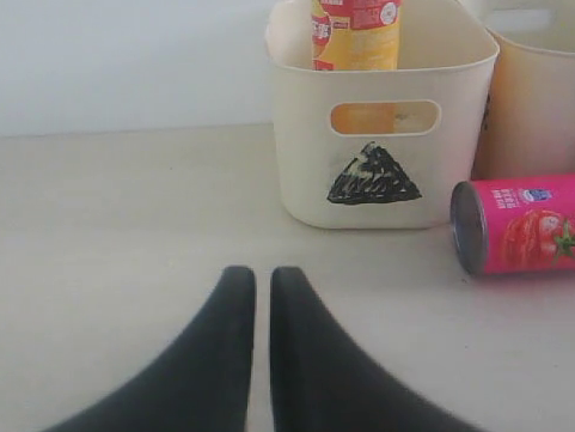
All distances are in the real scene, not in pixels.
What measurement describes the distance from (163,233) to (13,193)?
0.579 feet

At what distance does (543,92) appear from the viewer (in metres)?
0.444

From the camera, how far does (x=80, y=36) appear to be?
617mm

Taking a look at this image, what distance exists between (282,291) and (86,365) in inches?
12.31

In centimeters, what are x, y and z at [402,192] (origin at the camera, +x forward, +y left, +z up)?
(46.6, -9.0, 1.9)

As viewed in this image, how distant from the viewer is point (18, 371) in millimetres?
376

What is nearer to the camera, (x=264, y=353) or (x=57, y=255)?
(x=264, y=353)

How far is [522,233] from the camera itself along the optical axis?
0.396 meters

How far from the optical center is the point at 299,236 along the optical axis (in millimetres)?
492

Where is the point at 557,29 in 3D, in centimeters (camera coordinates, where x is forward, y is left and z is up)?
(63.1, -28.9, 20.0)

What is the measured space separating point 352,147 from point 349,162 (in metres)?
0.013

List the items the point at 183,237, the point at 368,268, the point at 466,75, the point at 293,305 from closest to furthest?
the point at 293,305
the point at 466,75
the point at 368,268
the point at 183,237

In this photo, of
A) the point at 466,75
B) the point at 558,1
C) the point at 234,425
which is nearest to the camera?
the point at 234,425

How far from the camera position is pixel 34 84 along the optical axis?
0.643m

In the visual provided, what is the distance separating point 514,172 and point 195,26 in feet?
1.166

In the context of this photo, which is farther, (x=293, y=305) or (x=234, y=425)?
(x=293, y=305)

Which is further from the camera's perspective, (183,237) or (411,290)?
(183,237)

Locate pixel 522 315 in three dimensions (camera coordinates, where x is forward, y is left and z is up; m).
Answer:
(0.408, -0.157, -0.066)

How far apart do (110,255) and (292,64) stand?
0.890 feet

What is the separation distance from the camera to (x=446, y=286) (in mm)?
434

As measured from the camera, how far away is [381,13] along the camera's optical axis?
0.400 metres

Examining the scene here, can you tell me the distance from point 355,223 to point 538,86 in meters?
0.173

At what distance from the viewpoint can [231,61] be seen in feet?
2.118
